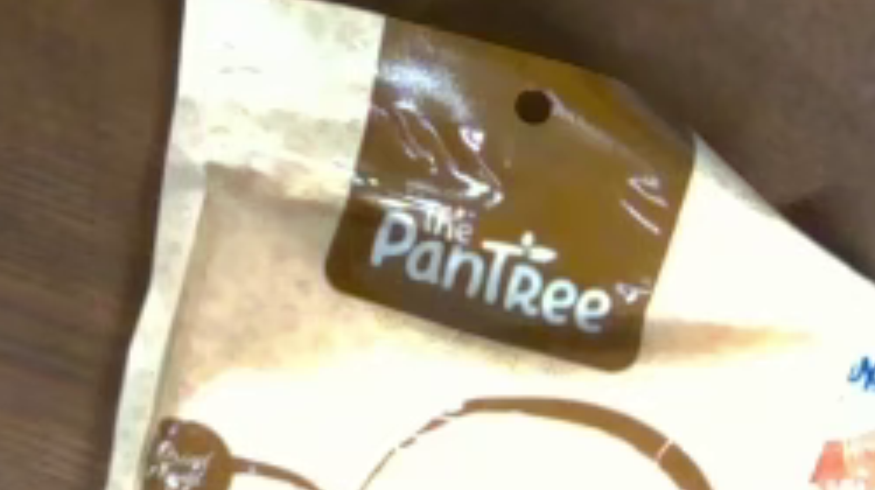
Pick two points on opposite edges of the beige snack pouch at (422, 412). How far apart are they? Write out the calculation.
Physical span ≈ 15.1 cm
Endpoints: (130, 354), (803, 489)
Apparent span = √((803 - 130)² + (489 - 354)²) = 686 px
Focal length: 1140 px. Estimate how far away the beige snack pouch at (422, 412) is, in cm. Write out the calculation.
Distance = focal length × physical span / apparent span = 1140 × 15.1 / 686 = 25.1 cm
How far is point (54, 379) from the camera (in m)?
0.272
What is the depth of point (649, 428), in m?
0.241
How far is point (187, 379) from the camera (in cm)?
26.0
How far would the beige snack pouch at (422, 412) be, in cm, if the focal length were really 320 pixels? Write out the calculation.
Distance = focal length × physical span / apparent span = 320 × 15.1 / 686 = 7.0 cm
